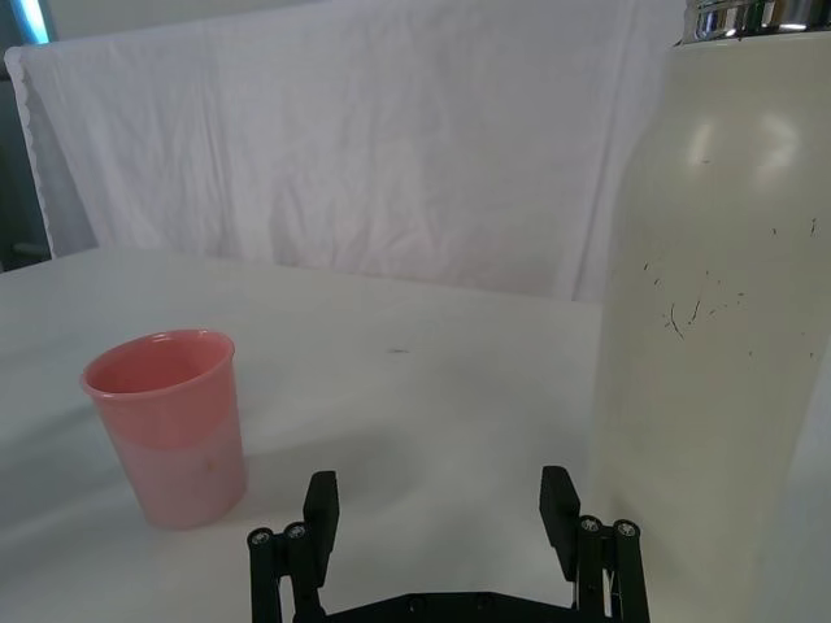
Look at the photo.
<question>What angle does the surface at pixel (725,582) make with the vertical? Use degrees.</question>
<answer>1</answer>
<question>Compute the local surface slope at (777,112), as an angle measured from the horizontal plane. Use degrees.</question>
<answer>72</answer>
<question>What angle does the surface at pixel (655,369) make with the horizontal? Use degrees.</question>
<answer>90</answer>
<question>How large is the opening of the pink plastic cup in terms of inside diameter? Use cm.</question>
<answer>6.1</answer>
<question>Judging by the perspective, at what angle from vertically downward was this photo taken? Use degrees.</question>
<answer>68</answer>
